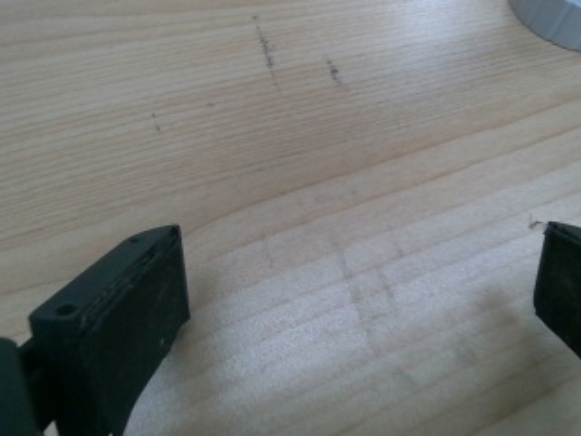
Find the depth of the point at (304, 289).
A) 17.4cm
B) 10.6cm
B)
